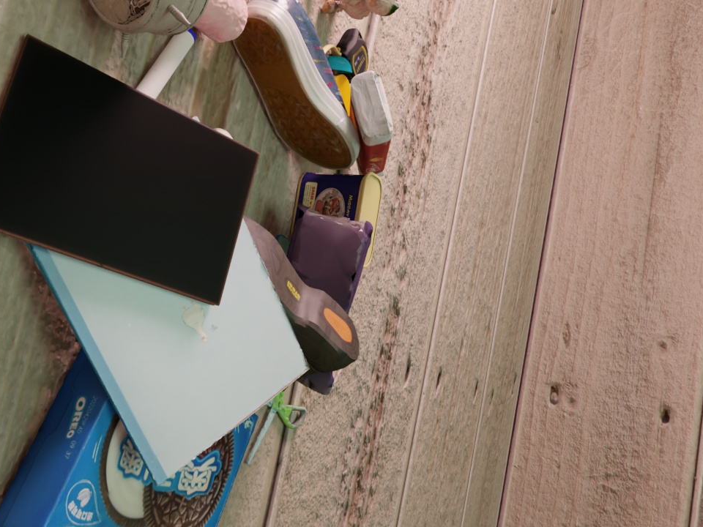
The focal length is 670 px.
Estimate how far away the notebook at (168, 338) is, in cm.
55.5
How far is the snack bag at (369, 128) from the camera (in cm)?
84.8
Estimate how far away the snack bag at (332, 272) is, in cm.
76.7
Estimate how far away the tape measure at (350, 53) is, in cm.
89.2
